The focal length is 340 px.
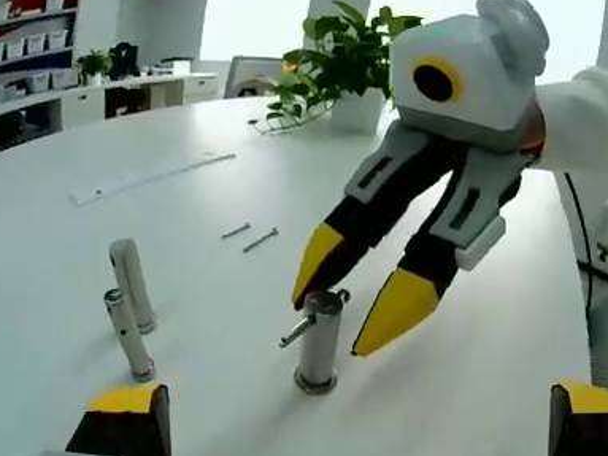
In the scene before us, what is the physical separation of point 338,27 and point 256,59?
1475mm

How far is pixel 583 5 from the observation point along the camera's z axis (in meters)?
1.321

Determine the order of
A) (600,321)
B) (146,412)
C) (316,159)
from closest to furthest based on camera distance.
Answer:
(146,412), (600,321), (316,159)

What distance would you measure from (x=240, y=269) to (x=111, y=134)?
2.152ft

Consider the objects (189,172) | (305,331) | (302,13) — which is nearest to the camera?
(305,331)

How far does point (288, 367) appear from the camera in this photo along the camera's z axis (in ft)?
0.664

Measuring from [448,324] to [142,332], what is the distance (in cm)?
23.4

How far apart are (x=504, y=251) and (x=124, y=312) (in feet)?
1.310

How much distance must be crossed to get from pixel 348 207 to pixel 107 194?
14.62 inches

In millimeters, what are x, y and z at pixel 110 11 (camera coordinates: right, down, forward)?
(-3120, -3287, 3751)

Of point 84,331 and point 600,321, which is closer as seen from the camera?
point 84,331

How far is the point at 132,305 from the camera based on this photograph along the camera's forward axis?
0.666 ft

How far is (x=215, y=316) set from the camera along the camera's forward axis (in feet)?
0.776

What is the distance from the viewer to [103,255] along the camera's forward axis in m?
0.290

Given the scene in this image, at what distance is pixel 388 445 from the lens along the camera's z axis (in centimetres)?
15.3

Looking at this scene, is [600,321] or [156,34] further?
[156,34]

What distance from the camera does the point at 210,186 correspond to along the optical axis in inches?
17.70

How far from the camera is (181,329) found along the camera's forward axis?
222mm

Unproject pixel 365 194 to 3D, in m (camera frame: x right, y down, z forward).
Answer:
(0.035, -0.019, 0.188)

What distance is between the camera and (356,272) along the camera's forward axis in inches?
11.85

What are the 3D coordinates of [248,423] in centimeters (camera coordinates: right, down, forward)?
(-3.4, 10.7, 16.3)

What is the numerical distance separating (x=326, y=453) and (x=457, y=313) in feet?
0.551

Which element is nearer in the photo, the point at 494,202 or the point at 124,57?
the point at 494,202
